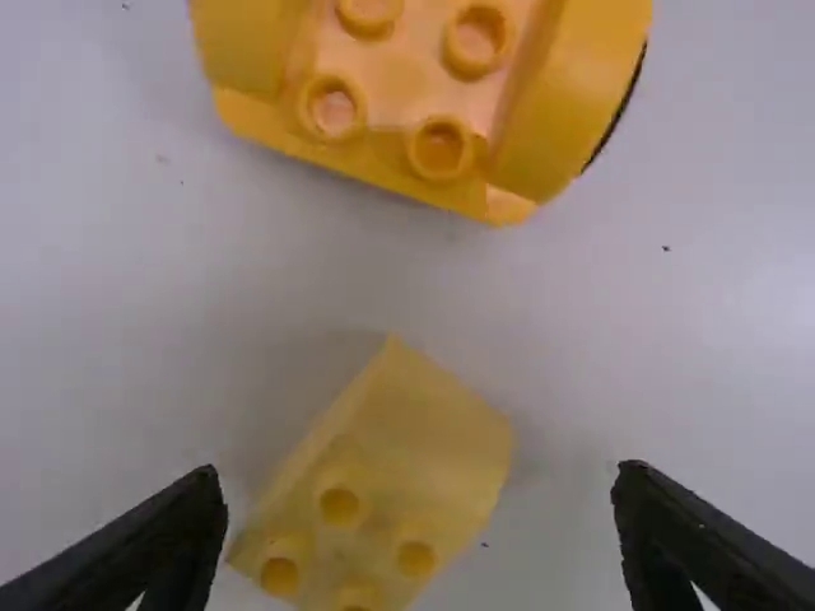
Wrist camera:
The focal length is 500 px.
Question: How far should the end effector advance along its axis to be level with the yellow studded block at [467, 107]?
Answer: 0.005 m.

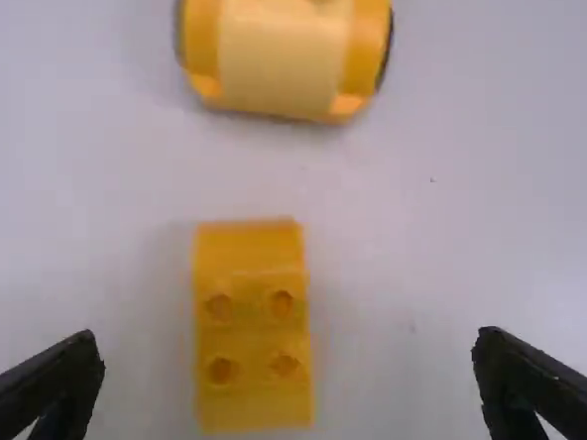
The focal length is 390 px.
Question: How far should the end effector advance along its axis to be level with the rounded yellow block at [277, 42]?
A: 0.057 m
B: 0.035 m
Answer: B: 0.035 m

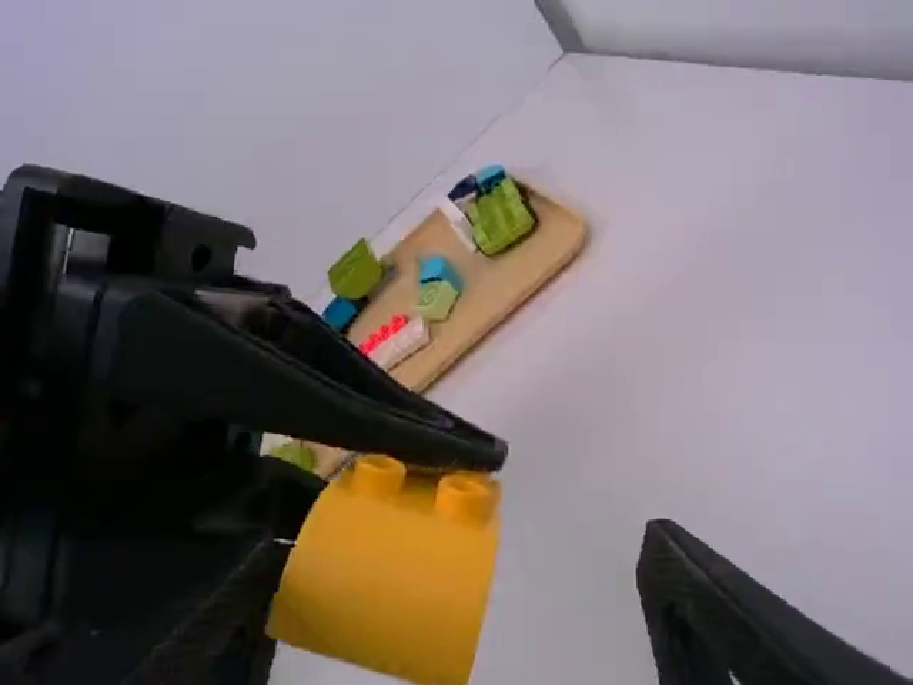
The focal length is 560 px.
Question: How far should the end effector advance along its axis to be level with the wooden tray at [502, 281]?
A: 1.286 m
B: 0.733 m
C: 0.418 m
D: 0.238 m
Answer: C: 0.418 m

